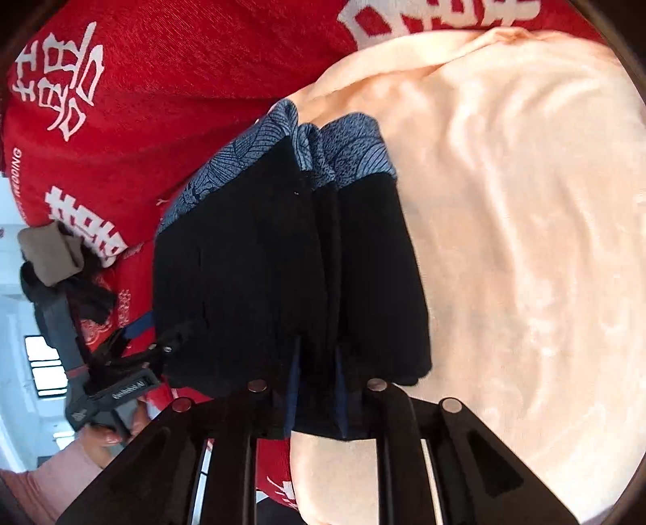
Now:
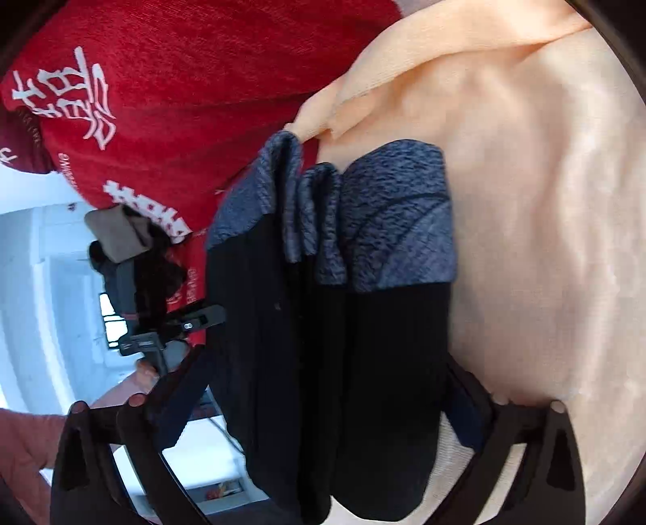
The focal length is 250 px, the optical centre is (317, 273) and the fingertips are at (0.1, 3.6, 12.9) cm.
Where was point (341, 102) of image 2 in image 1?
[312, 100]
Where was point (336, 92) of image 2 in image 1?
[304, 94]
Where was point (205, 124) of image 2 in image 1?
[185, 116]
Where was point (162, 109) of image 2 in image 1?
[155, 96]
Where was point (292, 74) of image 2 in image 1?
[272, 82]
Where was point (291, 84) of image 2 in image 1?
[268, 89]
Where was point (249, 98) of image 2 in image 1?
[233, 96]
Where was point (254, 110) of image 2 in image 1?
[231, 107]
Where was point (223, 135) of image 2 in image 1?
[197, 129]
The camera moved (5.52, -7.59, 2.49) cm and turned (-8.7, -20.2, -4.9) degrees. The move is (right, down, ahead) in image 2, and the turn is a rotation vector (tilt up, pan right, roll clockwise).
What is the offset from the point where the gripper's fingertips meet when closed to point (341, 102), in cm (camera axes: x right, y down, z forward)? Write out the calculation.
Match in image 1: (312, 100)
Lens distortion: large, but it has little effect on this depth
Without the rotation = (312, 100) rotated by (8.7, 20.2, 4.9) degrees = (430, 24)
Shift in x = 430 - 341 = 89 px
Pixels from centre = 430 - 317 = 113 px
Depth = (focal length * move right - pixels from centre * move ahead) / shift = (250 * 5.52 - 113 * 2.49) / 89 = (1380 - 281.37) / 89 = 1098.63 / 89 = 12.3 cm
Right of the camera ≈ 1.4 cm
Down from the camera ≈ -10.2 cm
Offset = (right, down, depth) - fingertips = (1.4, -10.2, 12.3) - (0.1, 3.6, 12.9) = (1.3, -13.8, -0.6) cm
Would the fingertips close on that exact spot? no
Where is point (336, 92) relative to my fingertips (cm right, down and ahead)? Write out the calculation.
Match in image 1: (304, 94)
Lens distortion: large, but it has little effect on this depth
Without the rotation = (304, 94) rotated by (8.7, 20.2, 4.9) degrees = (420, 18)
Shift in x = 420 - 336 = 84 px
Pixels from centre = 420 - 317 = 103 px
Depth = (focal length * move right - pixels from centre * move ahead) / shift = (250 * 5.52 - 103 * 2.49) / 84 = (1380 - 256.47) / 84 = 1123.53 / 84 = 13.4 cm
Right of the camera ≈ 1.3 cm
Down from the camera ≈ -12.1 cm
Offset = (right, down, depth) - fingertips = (1.3, -12.1, 13.4) - (0.1, 3.6, 12.9) = (1.2, -15.7, 0.5) cm
Would the fingertips close on that exact spot? no
